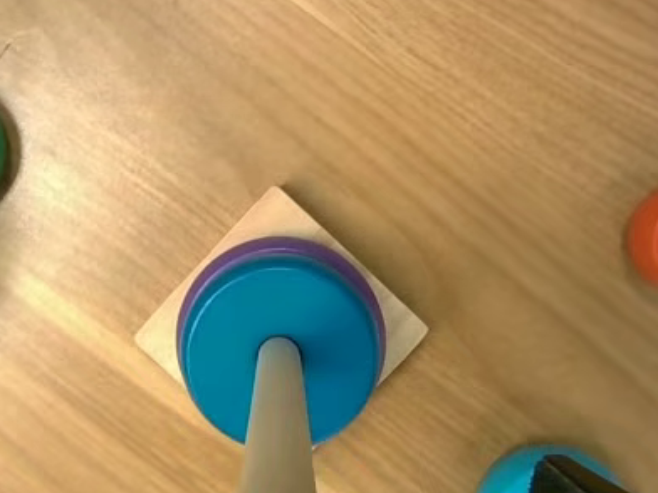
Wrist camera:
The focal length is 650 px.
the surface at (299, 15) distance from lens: 26 cm
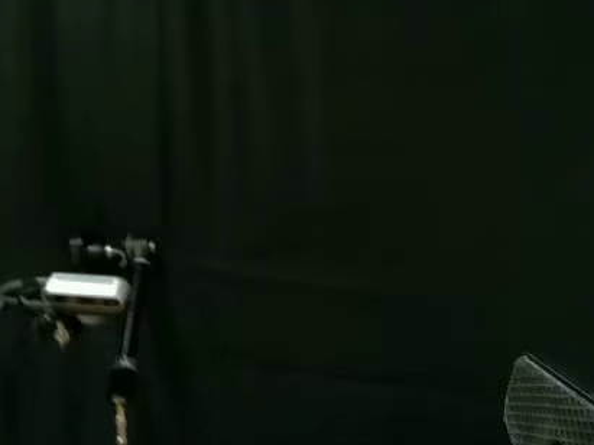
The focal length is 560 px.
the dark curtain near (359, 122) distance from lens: 70 cm
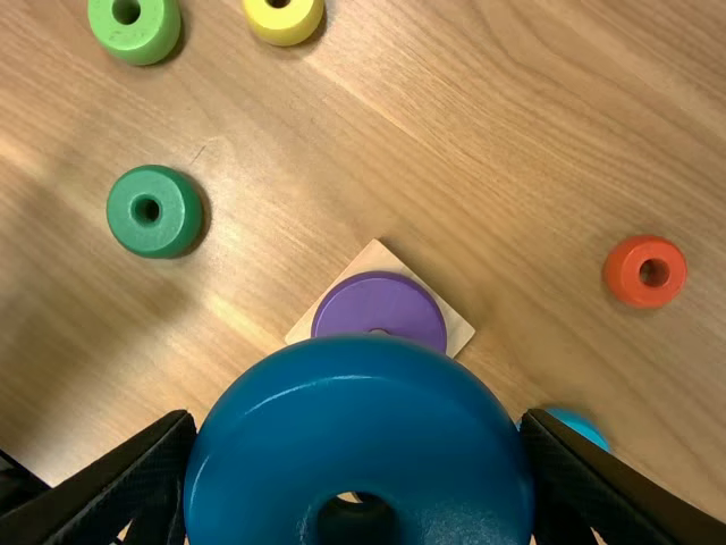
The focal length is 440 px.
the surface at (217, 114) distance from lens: 28 cm
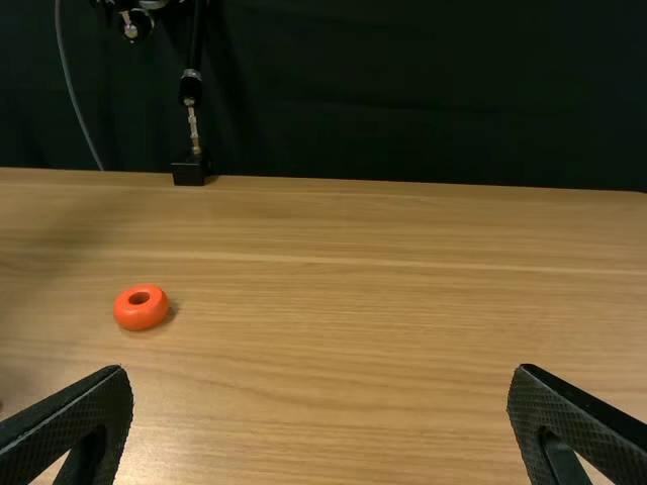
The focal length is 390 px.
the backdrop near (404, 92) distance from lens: 64 cm
